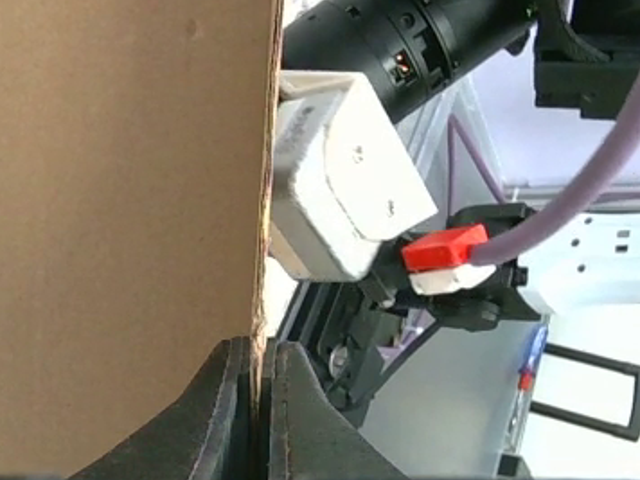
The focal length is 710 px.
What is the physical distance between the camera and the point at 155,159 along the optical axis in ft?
0.565

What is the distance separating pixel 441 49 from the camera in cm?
26.1

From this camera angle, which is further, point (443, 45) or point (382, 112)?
point (443, 45)

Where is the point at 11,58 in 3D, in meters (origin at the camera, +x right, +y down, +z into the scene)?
(-0.074, -0.044, 0.168)

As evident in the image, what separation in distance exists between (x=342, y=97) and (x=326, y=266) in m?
0.046

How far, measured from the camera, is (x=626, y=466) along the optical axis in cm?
202.5

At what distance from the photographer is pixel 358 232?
7.45 inches

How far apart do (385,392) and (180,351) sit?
19.32 inches

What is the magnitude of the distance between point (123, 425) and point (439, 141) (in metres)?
0.599

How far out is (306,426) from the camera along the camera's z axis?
95 mm

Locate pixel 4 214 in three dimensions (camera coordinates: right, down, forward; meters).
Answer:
(-0.076, -0.006, 0.166)

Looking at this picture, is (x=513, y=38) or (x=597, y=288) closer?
(x=513, y=38)

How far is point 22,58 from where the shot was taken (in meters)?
0.168

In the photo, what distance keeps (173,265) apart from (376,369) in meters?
0.463

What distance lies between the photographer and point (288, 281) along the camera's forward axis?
1.668 feet

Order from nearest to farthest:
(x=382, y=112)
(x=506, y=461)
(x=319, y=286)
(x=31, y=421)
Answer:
(x=31, y=421), (x=382, y=112), (x=319, y=286), (x=506, y=461)

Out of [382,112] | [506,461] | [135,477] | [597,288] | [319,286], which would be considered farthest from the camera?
[506,461]

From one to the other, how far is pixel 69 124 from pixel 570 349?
68.72 inches

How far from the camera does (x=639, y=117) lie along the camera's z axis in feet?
0.553

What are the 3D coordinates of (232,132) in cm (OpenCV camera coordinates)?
(-2.2, -2.7, 17.6)

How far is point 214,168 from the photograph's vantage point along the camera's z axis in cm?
17.5

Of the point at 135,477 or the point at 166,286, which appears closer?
the point at 135,477

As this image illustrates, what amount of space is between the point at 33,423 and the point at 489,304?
0.383 metres
